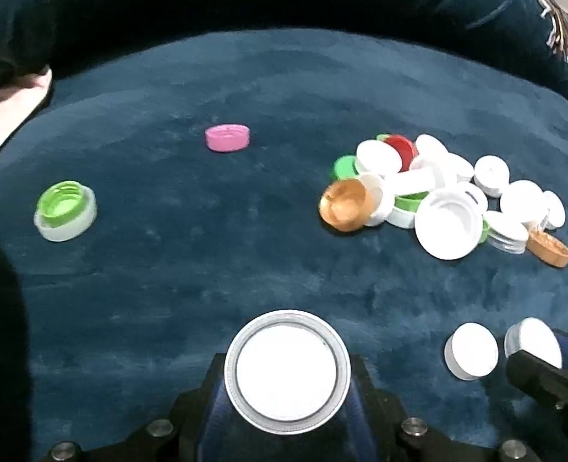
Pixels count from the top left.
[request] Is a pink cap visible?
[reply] Yes
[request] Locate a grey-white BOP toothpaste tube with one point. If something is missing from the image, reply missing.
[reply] missing
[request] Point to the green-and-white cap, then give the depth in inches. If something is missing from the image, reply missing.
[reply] (65, 210), 7 inches
